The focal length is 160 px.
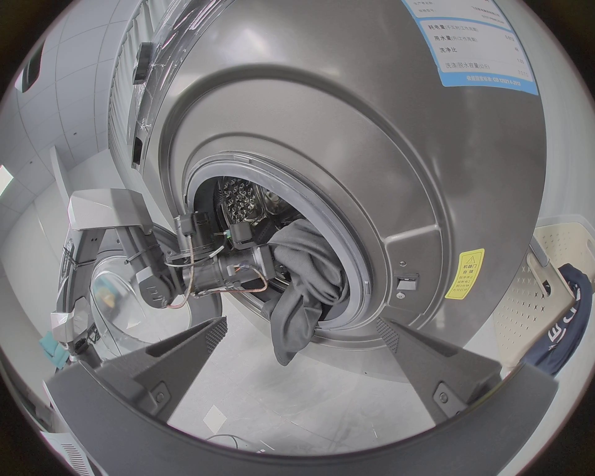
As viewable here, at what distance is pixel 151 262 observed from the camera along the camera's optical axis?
0.570ft

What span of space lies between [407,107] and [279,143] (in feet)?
0.277

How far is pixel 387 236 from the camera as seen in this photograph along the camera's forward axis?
11.0cm

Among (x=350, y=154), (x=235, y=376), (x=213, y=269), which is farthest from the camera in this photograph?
(x=235, y=376)

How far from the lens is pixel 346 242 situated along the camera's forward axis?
4.96 inches

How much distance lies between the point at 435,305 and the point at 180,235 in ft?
1.047

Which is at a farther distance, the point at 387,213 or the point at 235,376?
the point at 235,376

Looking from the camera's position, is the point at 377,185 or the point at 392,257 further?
the point at 392,257

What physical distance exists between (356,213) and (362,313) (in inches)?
5.10

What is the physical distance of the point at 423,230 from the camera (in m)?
0.090

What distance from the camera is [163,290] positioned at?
18.2cm

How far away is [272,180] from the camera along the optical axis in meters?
0.124

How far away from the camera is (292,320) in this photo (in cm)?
25.8

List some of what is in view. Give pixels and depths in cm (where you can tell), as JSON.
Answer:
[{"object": "basket", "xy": [526, 303]}, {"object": "garment", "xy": [307, 273], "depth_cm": 21.4}]

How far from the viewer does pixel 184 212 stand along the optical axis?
274mm

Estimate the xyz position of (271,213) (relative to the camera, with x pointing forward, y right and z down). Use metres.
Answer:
(0.589, -0.101, -0.091)

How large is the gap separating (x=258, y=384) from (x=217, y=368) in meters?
0.235

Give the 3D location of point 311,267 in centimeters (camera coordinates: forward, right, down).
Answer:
(21.1, 1.7, 3.9)
